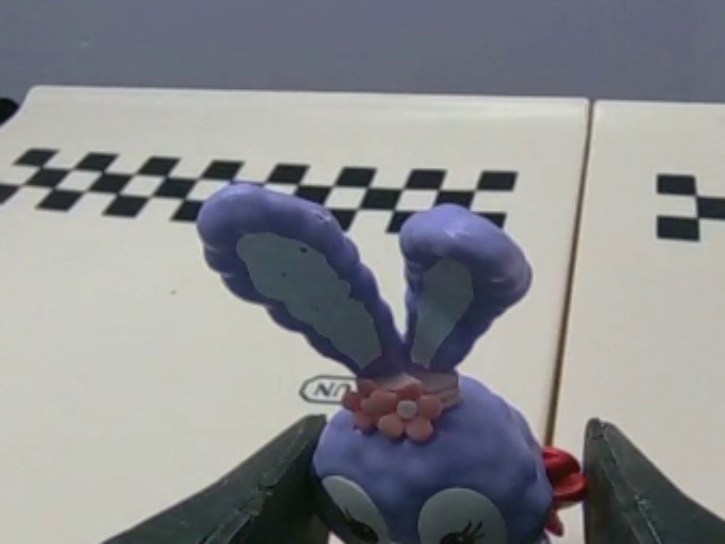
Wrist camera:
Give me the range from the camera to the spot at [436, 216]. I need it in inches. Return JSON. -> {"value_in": 3.9}
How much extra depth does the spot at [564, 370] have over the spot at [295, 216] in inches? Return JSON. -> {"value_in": 4.1}
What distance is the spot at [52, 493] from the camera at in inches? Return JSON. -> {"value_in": 7.6}
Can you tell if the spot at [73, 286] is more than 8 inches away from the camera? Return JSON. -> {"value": true}
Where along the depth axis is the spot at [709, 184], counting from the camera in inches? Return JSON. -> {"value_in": 10.2}
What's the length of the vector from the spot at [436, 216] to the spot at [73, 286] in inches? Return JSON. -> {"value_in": 7.4}
